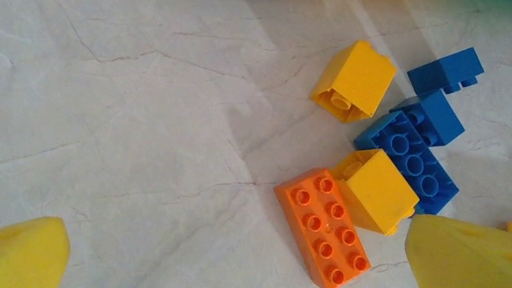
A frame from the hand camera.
1. If this photo were printed as a transparency, would the large blue brick located at (411, 158) appear on the right or left when viewed face-up?
Right
2. To make the large blue brick located at (411, 158)'s bounding box enclose the orange brick located at (325, 228) as well, do you extend it on the right or left side?
Left
3. If this photo were printed as a transparency, would the loose legos appear on the right or left when viewed face-up?
Right
